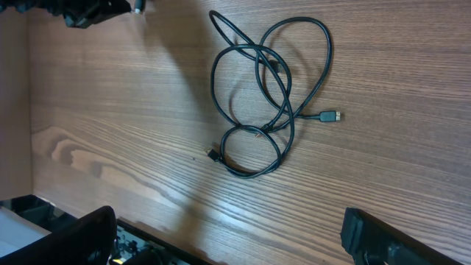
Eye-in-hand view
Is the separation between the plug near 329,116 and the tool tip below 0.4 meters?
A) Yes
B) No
A
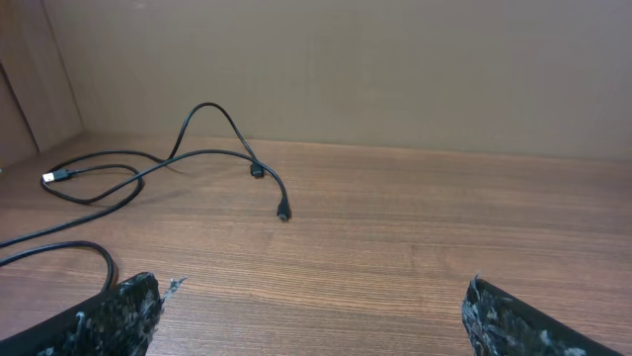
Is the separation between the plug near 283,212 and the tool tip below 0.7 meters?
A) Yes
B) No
A
